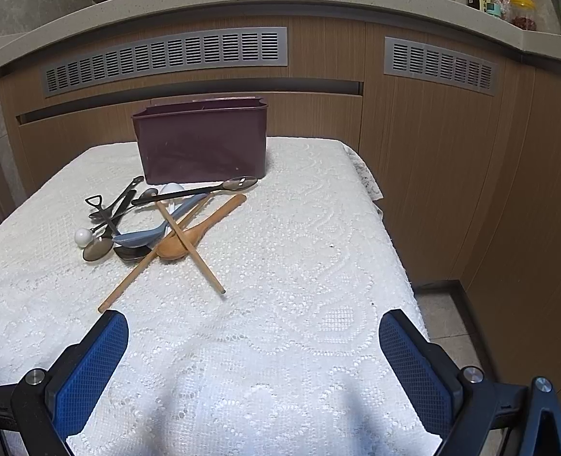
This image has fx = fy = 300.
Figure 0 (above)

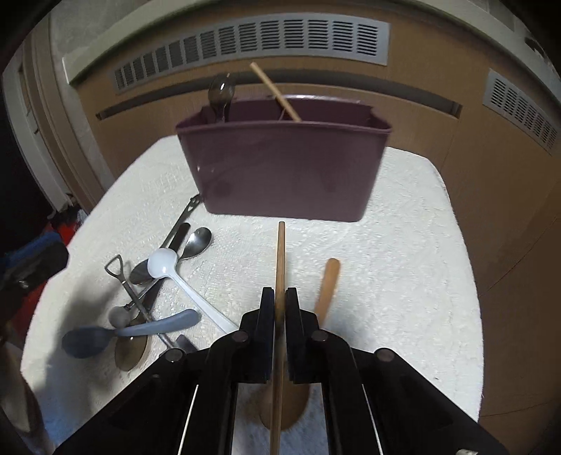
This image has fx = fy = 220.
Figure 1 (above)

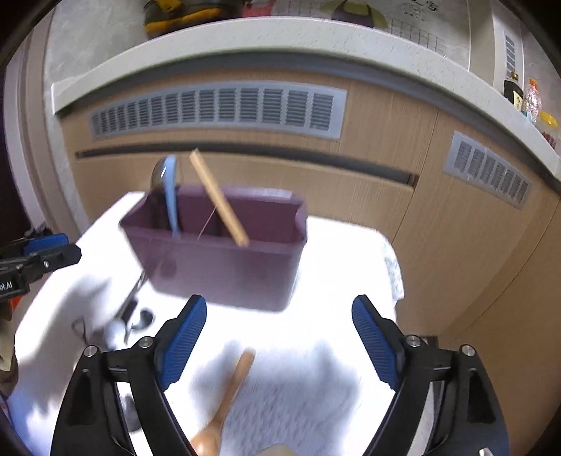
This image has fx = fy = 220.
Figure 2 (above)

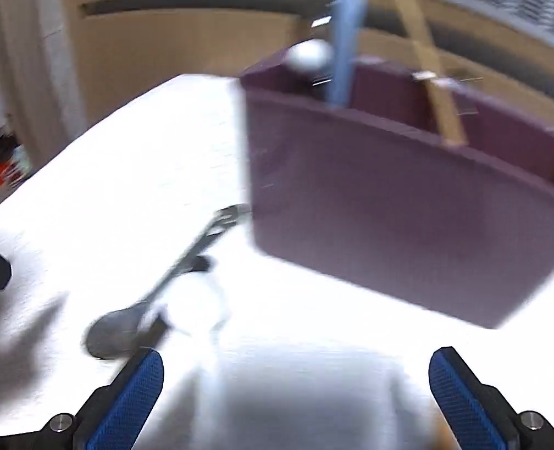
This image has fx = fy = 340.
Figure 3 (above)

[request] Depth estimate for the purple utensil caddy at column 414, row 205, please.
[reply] 13.7 cm
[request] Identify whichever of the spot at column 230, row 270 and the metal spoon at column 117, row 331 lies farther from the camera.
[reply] the spot at column 230, row 270
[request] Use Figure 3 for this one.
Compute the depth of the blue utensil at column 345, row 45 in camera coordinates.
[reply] 16.2 cm
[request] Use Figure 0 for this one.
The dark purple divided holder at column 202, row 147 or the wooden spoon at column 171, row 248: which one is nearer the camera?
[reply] the wooden spoon
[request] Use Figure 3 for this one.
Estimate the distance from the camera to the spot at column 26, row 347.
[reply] 15.6 cm
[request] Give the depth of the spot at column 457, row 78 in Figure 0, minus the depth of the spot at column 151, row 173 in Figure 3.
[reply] 23.2 cm
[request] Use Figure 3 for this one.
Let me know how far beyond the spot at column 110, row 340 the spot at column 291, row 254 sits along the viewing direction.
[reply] 3.5 cm
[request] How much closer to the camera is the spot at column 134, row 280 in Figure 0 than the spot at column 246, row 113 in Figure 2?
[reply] 5.2 cm
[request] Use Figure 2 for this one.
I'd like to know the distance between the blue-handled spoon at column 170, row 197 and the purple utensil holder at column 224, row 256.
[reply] 10.9 cm
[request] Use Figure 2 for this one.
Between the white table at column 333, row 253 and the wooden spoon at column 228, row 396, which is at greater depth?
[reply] the white table
